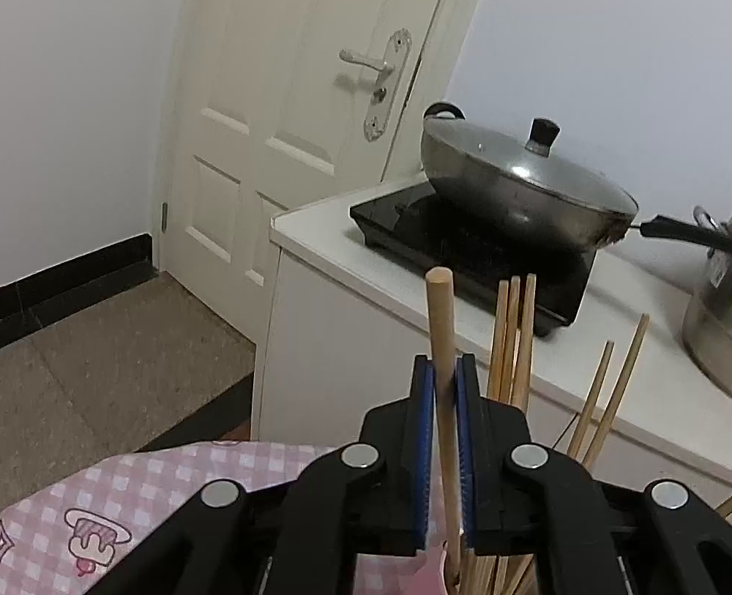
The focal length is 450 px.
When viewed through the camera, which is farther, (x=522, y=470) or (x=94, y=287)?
(x=94, y=287)

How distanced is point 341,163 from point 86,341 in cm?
99.1

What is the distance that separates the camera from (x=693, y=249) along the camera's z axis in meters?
0.684

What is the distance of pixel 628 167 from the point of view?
696 millimetres

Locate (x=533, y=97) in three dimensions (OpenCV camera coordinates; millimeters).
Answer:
(305, -374, 748)

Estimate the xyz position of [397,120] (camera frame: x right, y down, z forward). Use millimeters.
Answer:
(59, -376, 914)

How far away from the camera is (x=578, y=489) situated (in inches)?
2.61

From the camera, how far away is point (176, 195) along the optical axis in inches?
57.31

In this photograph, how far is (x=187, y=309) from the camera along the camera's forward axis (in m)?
1.524

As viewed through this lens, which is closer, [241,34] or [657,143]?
[657,143]

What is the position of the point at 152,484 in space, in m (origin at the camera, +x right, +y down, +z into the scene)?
(-0.167, 0.142, 0.297)

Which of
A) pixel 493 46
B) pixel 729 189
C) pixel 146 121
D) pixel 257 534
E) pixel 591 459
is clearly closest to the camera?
pixel 257 534

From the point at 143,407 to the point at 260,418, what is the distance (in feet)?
2.096

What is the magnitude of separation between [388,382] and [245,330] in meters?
1.071

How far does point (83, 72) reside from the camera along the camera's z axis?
1.048m

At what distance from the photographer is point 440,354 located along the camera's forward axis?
0.115m

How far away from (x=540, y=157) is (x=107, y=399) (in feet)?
3.987

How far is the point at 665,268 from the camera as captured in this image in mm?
724

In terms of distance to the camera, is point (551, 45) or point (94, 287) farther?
point (94, 287)

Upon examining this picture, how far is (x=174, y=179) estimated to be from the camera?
1.433 m

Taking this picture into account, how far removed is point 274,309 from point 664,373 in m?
0.496

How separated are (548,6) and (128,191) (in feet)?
4.694

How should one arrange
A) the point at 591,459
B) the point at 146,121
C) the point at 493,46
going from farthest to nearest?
the point at 146,121
the point at 493,46
the point at 591,459
